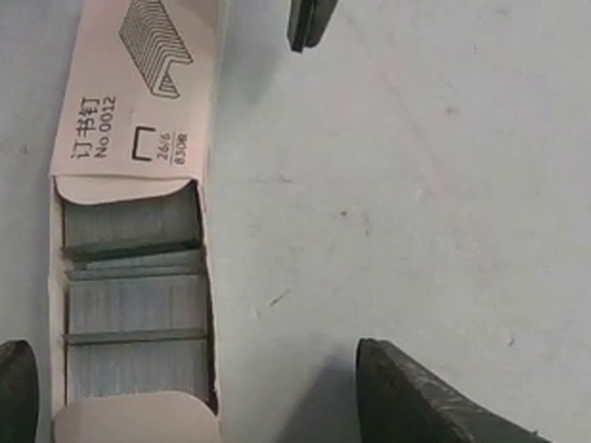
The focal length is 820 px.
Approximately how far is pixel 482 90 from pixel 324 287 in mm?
57

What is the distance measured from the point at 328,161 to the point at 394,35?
0.119 ft

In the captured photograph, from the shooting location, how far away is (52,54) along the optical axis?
0.615 ft

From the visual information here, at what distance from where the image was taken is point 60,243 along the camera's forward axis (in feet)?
0.49

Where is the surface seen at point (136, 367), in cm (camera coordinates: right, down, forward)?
(-2.9, 2.6, 14.3)

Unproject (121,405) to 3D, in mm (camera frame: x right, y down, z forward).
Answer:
(-30, 31, 135)

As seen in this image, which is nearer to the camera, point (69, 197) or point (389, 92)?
point (69, 197)

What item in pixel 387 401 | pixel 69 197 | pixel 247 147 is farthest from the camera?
pixel 247 147

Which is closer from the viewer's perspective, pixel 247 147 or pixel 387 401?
pixel 387 401

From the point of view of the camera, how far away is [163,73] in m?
0.16

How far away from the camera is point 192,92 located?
0.16 m

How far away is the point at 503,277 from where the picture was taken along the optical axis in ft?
0.54

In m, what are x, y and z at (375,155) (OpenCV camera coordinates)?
(0.016, -0.014, 0.176)

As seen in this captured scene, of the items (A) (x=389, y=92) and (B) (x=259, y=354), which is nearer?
(B) (x=259, y=354)

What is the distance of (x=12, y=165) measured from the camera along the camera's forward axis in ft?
0.57

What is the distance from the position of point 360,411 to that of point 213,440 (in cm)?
2.7

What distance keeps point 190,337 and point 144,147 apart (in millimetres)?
37

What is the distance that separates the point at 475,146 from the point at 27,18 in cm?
10.7

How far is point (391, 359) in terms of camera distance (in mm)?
132

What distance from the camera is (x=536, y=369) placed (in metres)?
0.15

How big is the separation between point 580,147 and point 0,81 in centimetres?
12.7

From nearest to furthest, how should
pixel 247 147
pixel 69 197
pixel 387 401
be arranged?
pixel 387 401 → pixel 69 197 → pixel 247 147

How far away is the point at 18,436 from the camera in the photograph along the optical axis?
125mm
